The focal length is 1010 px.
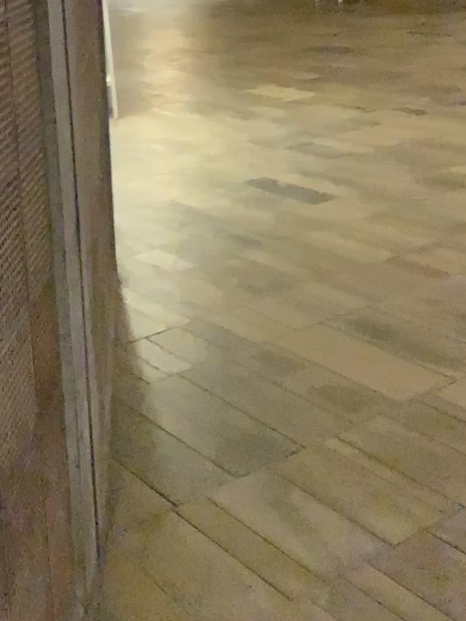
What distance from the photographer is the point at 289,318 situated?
373 cm

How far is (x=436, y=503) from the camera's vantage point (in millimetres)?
2643

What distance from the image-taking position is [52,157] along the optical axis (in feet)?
6.00

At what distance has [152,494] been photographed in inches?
105

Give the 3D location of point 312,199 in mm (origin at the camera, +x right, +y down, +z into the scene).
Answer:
(396, -548, 4989)

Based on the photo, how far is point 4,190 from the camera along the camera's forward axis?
5.08 feet

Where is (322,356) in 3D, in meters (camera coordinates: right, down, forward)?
(0.30, 0.15, 3.44)

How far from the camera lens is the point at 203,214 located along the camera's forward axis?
15.7 ft

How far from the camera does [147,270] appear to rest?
413 cm

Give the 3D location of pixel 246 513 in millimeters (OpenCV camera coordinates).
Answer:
(32, 506, 2606)

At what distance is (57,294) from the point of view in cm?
193

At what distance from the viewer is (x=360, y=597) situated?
2309 mm
